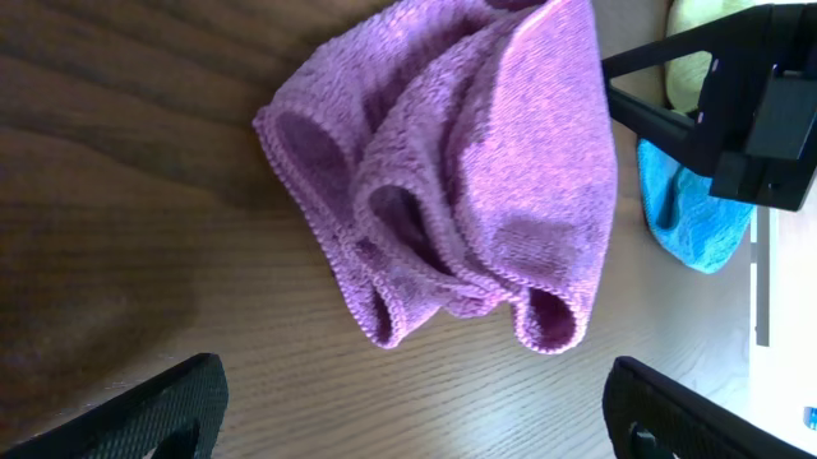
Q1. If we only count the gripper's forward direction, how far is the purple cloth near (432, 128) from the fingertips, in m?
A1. 0.053 m

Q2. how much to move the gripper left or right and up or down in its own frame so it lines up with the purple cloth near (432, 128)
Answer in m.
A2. 0.007 m right; 0.045 m up

